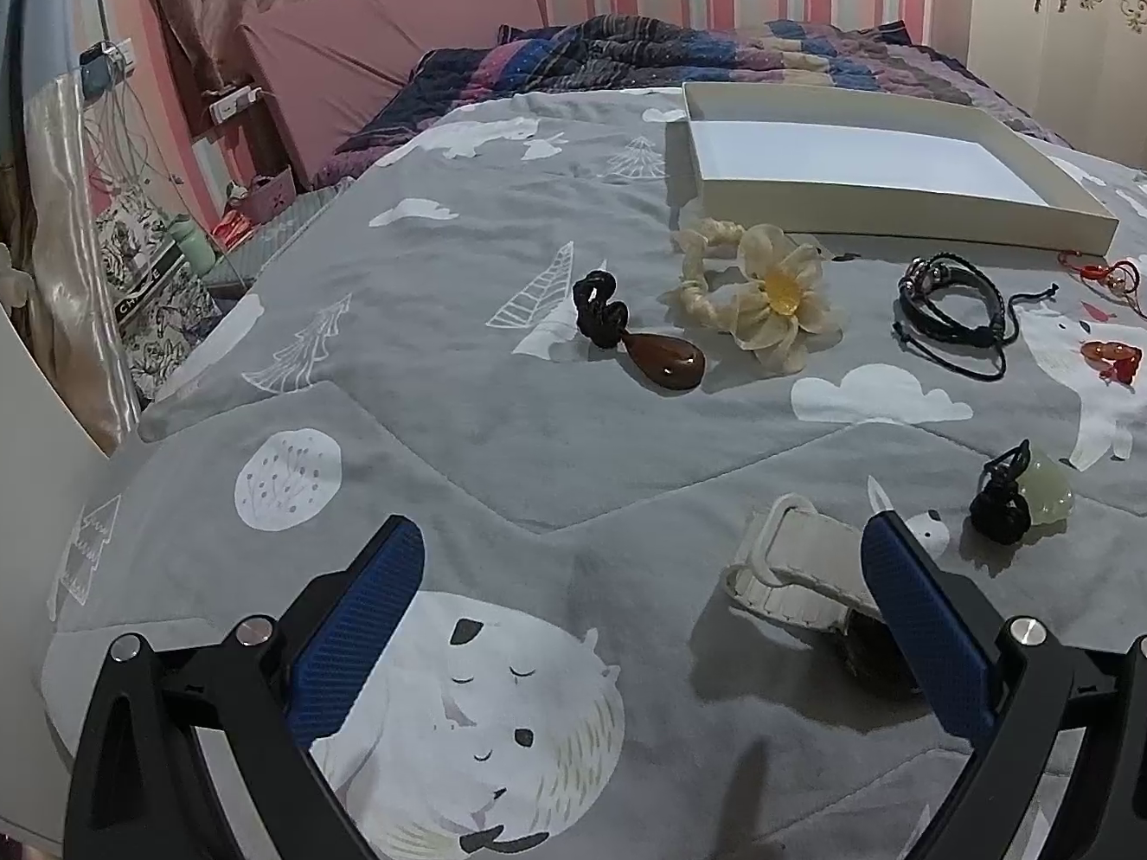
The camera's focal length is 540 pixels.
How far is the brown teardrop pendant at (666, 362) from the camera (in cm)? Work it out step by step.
Real size ≈ 3.2 cm
Edges: (630, 355), (704, 370)
Size in pixels = √((704 - 630)² + (370 - 355)²) = 76 px
Distance from the camera = focal length · real size / size in pixels = 540 · 3.2 / 76 = 22.7 cm
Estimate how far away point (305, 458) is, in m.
0.200
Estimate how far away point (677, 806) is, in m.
0.107
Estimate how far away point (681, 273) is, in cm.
27.9
